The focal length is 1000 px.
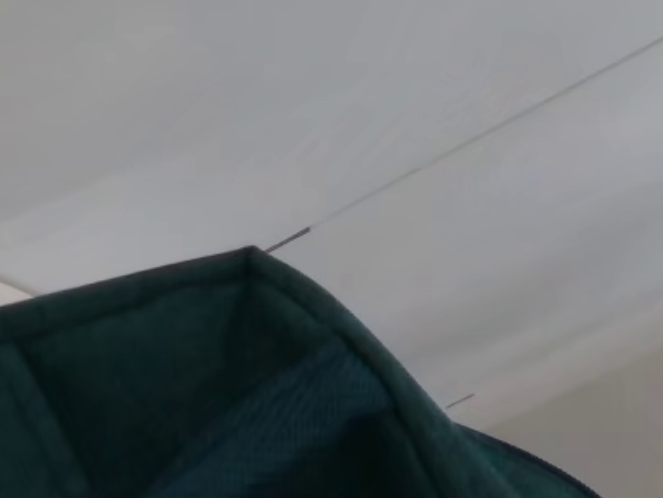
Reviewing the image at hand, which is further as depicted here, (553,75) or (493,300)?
(493,300)

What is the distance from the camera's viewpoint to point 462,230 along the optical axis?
2.508 ft

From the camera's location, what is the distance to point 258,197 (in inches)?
22.81

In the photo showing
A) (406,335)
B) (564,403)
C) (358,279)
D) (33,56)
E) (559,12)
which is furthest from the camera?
(564,403)

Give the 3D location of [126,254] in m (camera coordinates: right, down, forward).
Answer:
(-0.119, 0.003, 0.578)

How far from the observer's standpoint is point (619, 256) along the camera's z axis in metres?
1.015

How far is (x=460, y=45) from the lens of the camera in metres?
0.524

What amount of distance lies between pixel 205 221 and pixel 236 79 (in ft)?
0.429

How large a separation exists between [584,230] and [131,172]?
0.506 m

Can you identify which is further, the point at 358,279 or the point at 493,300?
the point at 493,300

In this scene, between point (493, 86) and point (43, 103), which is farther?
point (493, 86)

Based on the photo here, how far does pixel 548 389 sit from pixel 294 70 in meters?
1.186

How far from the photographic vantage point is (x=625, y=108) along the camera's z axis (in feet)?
2.250

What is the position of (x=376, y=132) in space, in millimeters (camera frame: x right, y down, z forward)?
(26, -66, 569)

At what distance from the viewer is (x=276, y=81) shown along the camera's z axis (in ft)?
1.588

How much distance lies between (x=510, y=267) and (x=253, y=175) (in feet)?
1.327

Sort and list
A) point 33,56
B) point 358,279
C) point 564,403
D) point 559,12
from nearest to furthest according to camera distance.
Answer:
point 33,56
point 559,12
point 358,279
point 564,403

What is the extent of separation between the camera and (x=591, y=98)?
64.9 cm

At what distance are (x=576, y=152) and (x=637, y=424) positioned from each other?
1.045m

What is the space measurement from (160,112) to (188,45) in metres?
0.046

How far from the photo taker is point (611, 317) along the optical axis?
4.157 ft

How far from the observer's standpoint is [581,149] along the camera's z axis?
717mm

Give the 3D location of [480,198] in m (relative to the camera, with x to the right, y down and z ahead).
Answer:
(0.107, -0.036, 0.721)
